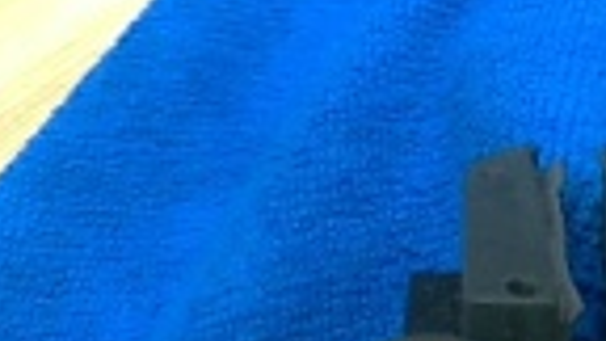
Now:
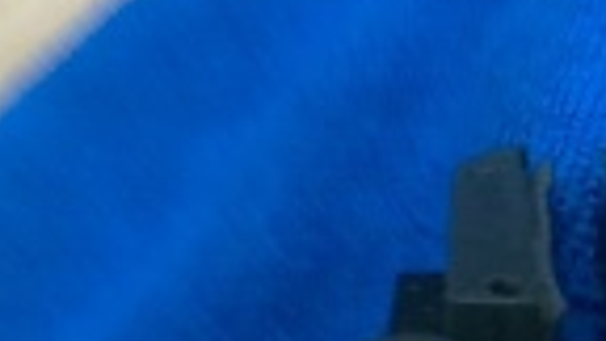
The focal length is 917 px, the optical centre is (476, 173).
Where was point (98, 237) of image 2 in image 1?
[60, 313]
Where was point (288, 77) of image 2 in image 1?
[248, 148]
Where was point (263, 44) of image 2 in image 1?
[224, 114]
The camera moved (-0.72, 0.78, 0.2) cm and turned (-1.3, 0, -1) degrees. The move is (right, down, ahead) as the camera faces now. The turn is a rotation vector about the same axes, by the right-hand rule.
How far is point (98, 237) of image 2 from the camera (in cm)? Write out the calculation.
Match in image 1: (60, 313)
Lens distortion: small
Corrected for the turn = (60, 313) rotated by (1.3, 0, 1) degrees = (59, 285)
Disparity in y = 285 - 237 = 48 px
Pixels from centre = 285 - 173 = 112 px
Depth = (focal length * move down - pixels from centre * move ahead) / disparity = (917 * 0.78 - 112 * 0.2) / 48 = (715.26 - 22.4) / 48 = 692.86 / 48 = 14.4 cm
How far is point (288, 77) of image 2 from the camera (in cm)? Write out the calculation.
Match in image 1: (248, 148)
Lens distortion: small
Corrected for the turn = (248, 148) rotated by (1.3, 0, 1) degrees = (248, 123)
Disparity in y = 123 - 77 = 46 px
Pixels from centre = 123 - 173 = -50 px
Depth = (focal length * move down - pixels from centre * move ahead) / disparity = (917 * 0.78 - (-50) * 0.2) / 46 = (715.26 - (-10)) / 46 = 725.26 / 46 = 15.8 cm
